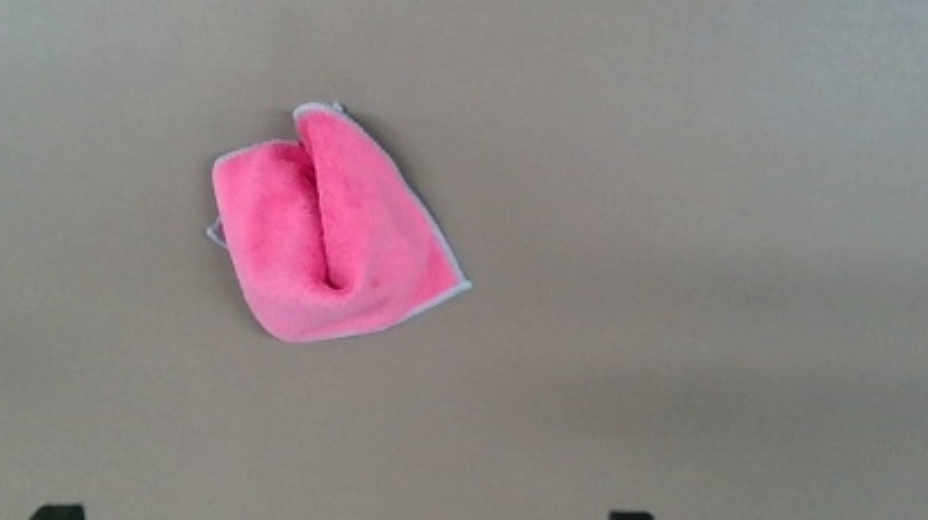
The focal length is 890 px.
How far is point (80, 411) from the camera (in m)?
0.603
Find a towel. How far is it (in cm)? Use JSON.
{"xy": [340, 252], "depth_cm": 52.1}
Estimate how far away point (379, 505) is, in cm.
61.9
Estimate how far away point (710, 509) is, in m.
0.623
